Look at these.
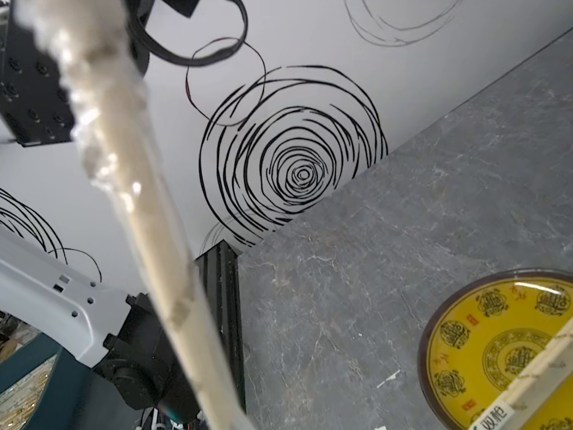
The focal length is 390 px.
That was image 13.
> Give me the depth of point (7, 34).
approximately 6.9 inches
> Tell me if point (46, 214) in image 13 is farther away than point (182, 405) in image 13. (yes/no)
yes
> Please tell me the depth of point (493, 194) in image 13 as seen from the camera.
approximately 17.4 inches
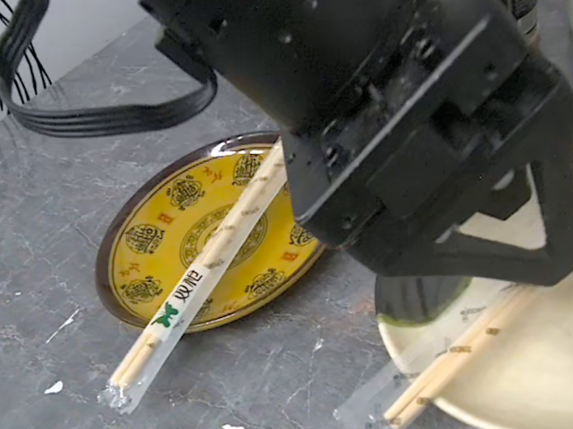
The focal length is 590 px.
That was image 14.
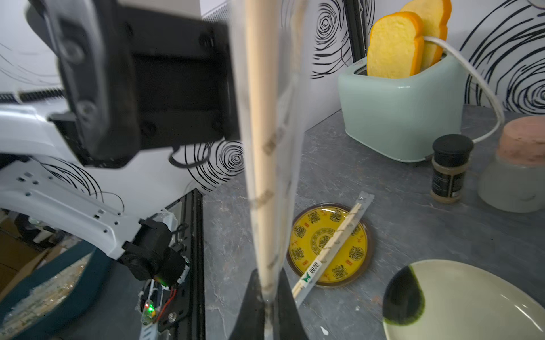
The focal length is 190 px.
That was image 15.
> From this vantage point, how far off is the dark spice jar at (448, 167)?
approximately 10.6 inches
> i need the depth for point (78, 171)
approximately 22.5 inches
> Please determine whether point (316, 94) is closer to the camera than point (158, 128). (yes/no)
no
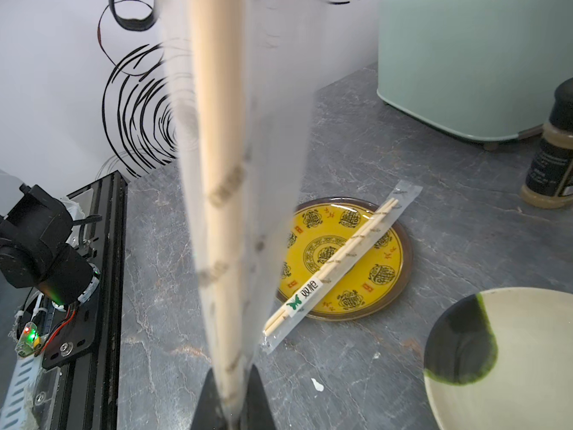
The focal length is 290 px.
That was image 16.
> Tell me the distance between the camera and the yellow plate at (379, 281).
approximately 11.7 inches
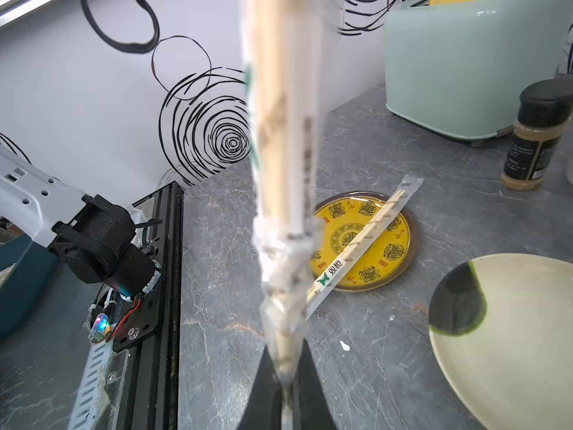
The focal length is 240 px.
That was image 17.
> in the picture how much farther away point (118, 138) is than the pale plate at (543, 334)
approximately 14.2 inches
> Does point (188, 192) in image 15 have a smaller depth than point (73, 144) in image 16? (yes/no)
no
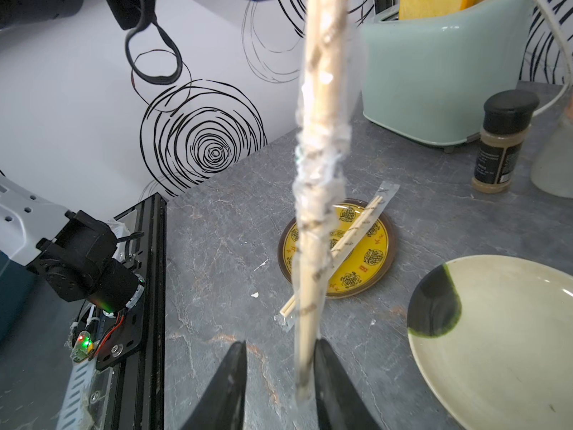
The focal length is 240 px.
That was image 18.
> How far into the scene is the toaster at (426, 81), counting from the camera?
approximately 13.0 inches
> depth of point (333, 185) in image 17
approximately 16.3 inches
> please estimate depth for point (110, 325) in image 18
approximately 13.8 inches
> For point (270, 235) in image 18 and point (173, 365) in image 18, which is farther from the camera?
point (270, 235) in image 18
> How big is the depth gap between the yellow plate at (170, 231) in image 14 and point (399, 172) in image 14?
approximately 9.0 inches
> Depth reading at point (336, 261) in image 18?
approximately 11.4 inches
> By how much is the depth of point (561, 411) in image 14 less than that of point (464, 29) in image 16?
5.3 inches
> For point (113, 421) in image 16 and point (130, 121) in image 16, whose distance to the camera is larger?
point (130, 121) in image 16
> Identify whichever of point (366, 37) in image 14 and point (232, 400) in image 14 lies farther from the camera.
point (232, 400) in image 14
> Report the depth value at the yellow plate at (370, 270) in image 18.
approximately 11.3 inches
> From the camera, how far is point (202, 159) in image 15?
approximately 26.3 inches
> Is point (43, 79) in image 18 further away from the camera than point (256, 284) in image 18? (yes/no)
yes
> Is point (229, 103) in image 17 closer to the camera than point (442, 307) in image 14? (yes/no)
no
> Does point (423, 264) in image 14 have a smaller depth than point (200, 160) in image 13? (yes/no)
yes
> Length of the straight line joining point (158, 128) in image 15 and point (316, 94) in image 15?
approximately 26.5 inches
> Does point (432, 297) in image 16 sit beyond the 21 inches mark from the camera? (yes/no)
no
